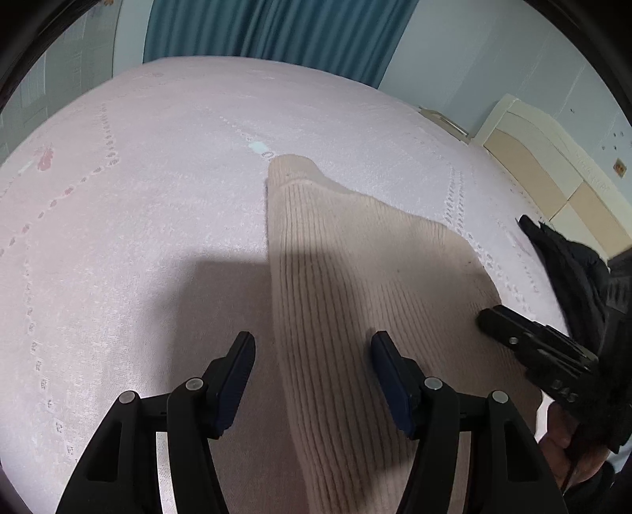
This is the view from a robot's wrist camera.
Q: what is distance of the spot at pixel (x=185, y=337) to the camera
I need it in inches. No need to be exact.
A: 5
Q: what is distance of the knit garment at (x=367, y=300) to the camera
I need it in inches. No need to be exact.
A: 5
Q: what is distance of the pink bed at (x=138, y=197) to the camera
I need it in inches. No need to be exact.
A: 7
